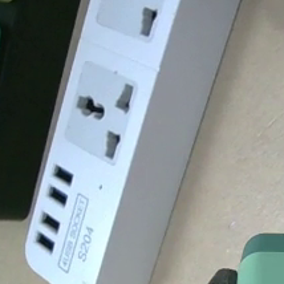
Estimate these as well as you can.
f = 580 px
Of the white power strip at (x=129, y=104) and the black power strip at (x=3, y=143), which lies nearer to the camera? white power strip
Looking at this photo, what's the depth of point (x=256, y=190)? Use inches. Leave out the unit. 8.9
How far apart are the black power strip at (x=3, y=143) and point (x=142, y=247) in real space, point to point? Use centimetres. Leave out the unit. 9.5
